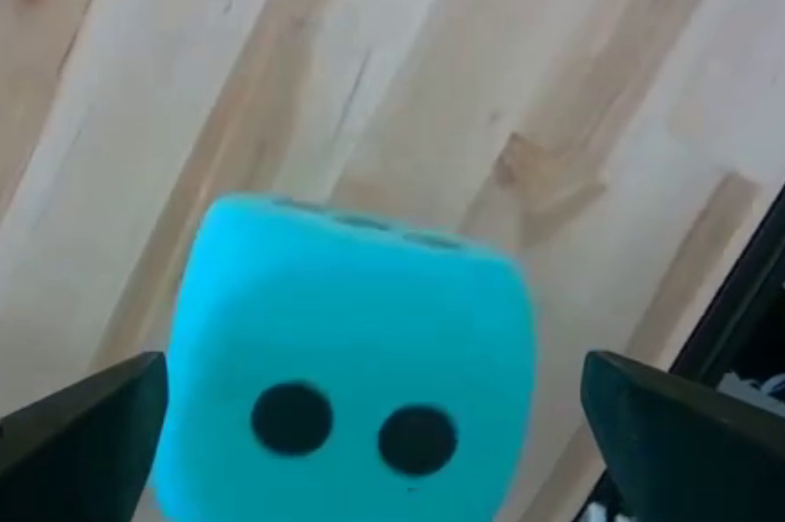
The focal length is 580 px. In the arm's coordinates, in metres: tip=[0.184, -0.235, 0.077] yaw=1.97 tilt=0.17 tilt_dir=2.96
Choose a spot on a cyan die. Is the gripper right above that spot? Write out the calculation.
Cyan die: pixel (349, 418)
Going straight down, the gripper lands at: (380, 371)
Offset right in the picture ~ -0.006 m
Offset up in the picture ~ -0.008 m
Picture right, in the arm's axes = (cos(yaw), sin(yaw)) = (cos(1.97), sin(1.97)) = (-0.389, 0.921)
Picture up, in the arm's axes = (-sin(yaw), cos(yaw)) = (-0.921, -0.389)
Move = offset right * picture right + offset up * picture up = -0.006 * (-0.389, 0.921) + (-0.008) * (-0.921, -0.389) = (0.010, -0.002) m
Target = tip + move = (0.184, -0.235) + (0.010, -0.002) = (0.194, -0.237) m
Distance to move = sqrt(0.010**2 + (-0.002)**2) = 0.010 m
Lined up (within 0.02 m)? 0.010 < 0.02, so yes
